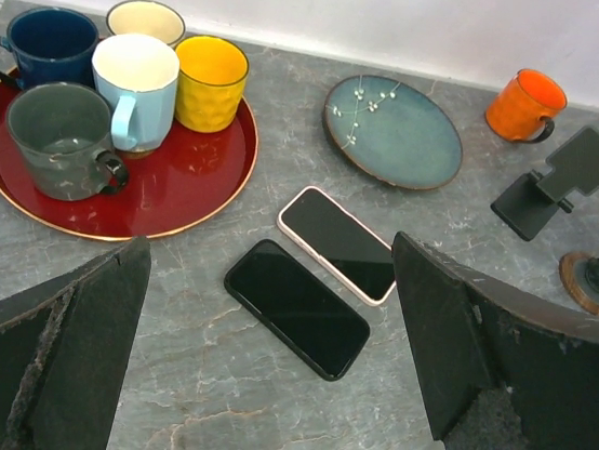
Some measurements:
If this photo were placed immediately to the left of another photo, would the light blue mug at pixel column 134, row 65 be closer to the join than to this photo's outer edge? no
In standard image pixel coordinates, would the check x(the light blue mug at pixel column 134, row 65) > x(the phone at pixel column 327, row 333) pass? no
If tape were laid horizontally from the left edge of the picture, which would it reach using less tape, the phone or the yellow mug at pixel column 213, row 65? the yellow mug
